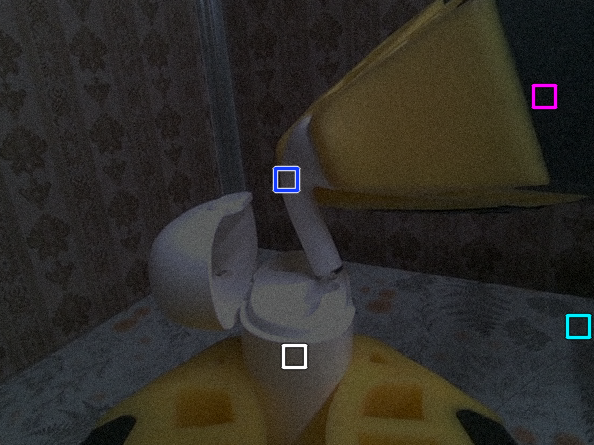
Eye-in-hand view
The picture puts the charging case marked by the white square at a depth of 2.6 inches.
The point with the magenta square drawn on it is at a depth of 2.8 inches.
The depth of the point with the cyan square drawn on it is 22.5 inches.
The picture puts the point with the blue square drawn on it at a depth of 3.3 inches.
